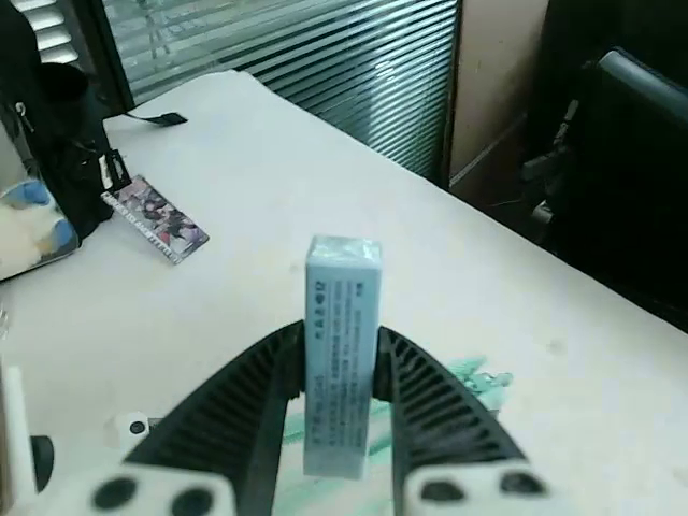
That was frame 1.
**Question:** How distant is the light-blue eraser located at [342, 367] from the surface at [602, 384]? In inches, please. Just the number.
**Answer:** 14.9

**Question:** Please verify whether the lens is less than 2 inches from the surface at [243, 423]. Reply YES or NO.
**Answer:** NO

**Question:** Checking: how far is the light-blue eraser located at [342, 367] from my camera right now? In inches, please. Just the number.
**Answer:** 5.0

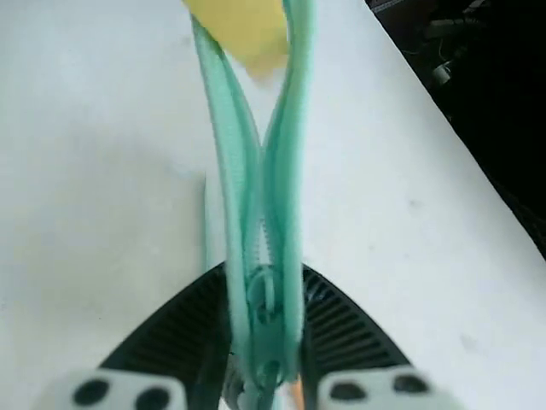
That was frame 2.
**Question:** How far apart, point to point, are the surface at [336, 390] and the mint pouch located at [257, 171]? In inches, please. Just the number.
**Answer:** 2.5

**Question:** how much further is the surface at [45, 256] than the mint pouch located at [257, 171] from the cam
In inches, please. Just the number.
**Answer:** 5.7

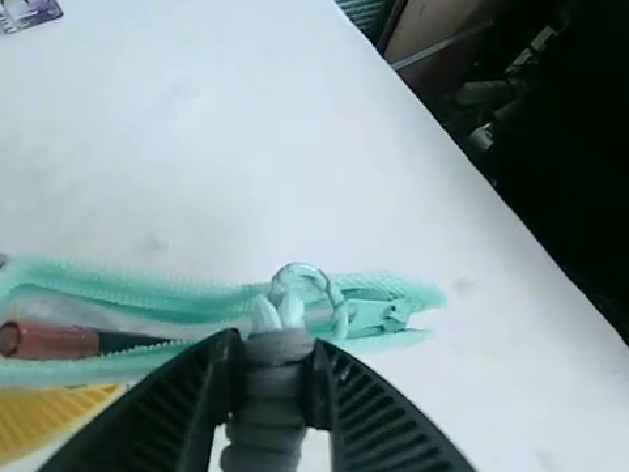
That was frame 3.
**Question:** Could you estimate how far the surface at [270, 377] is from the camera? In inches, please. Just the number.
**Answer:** 5.2

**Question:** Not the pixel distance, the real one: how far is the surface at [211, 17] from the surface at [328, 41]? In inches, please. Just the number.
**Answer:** 4.3

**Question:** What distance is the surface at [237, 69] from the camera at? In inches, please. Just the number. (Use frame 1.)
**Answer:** 31.7

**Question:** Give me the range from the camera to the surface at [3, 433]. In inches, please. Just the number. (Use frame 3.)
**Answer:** 6.2

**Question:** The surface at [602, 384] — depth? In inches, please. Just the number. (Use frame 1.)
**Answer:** 16.7

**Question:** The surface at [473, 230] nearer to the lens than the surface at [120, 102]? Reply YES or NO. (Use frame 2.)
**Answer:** NO

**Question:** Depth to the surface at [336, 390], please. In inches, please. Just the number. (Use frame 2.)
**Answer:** 3.0

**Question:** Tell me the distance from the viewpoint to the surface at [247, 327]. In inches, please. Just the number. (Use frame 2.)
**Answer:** 4.2

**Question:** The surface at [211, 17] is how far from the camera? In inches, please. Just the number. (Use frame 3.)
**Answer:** 19.8

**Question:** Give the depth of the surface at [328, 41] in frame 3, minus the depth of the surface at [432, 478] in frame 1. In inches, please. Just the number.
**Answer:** 18.4

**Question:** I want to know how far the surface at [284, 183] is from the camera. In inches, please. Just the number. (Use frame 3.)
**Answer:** 17.5

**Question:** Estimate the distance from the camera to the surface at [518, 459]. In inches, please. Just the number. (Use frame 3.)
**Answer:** 15.8

